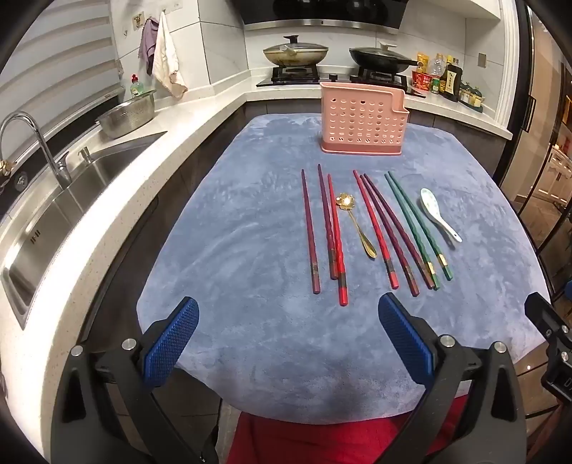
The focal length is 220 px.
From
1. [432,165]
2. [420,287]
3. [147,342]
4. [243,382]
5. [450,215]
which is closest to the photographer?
[147,342]

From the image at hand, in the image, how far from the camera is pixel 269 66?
1.085 metres

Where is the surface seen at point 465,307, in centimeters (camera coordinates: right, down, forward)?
(22.5, 9.5, 19.5)

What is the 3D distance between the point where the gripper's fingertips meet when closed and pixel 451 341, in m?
0.096

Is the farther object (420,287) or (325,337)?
(420,287)

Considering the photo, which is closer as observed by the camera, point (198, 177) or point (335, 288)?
point (335, 288)

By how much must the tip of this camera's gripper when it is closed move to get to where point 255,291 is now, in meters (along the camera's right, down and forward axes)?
(-0.036, 0.034, 0.116)

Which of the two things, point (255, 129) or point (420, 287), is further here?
point (255, 129)

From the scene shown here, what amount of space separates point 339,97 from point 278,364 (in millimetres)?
426

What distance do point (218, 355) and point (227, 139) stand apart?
2.127 ft

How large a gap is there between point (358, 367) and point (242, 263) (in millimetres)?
183

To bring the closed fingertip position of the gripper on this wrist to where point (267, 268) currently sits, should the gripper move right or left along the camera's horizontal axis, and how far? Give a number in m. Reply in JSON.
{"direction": "left", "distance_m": 0.023}

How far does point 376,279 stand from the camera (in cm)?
24.2

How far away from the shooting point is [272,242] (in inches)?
11.47

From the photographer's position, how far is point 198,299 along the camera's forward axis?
0.242 metres

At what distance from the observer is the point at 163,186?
1.246 ft

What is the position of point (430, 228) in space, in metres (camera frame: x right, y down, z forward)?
(0.221, -0.004, 0.285)

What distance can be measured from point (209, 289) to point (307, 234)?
14.7 cm

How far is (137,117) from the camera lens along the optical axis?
0.572m

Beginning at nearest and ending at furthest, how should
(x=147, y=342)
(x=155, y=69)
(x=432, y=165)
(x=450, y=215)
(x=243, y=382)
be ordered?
1. (x=147, y=342)
2. (x=243, y=382)
3. (x=450, y=215)
4. (x=432, y=165)
5. (x=155, y=69)

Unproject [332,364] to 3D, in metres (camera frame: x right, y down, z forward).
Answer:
(0.045, 0.131, 0.184)

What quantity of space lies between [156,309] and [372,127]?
0.484 metres

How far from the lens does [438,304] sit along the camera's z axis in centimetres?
20.6

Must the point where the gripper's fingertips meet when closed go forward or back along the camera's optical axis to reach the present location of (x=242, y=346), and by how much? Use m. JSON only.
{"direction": "forward", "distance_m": 0.073}

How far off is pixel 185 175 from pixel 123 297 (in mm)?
305

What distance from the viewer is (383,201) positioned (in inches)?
12.75

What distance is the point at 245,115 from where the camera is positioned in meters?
0.800
